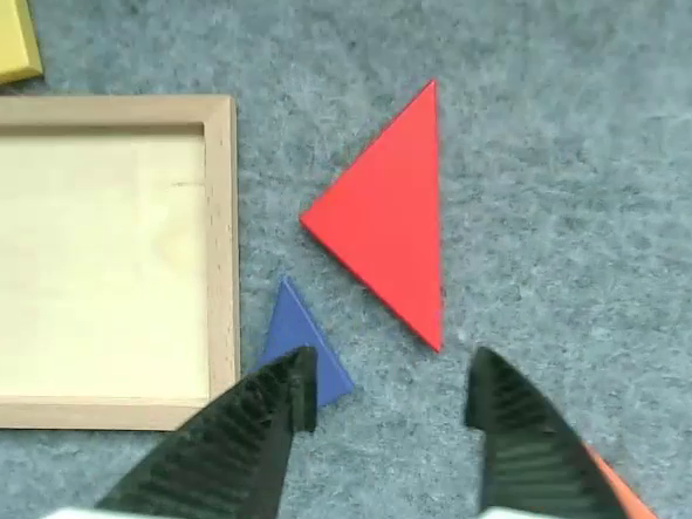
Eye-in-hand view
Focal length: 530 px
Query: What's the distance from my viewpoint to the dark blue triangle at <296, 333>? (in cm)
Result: around 19.0 centimetres
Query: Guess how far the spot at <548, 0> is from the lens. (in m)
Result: around 0.187 metres
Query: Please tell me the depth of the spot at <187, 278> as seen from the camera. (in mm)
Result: around 198 millimetres
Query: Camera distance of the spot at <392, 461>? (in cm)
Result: around 20.0 centimetres
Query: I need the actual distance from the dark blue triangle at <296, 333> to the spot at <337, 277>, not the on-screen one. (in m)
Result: around 0.026 metres
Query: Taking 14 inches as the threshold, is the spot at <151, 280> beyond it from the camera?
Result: no
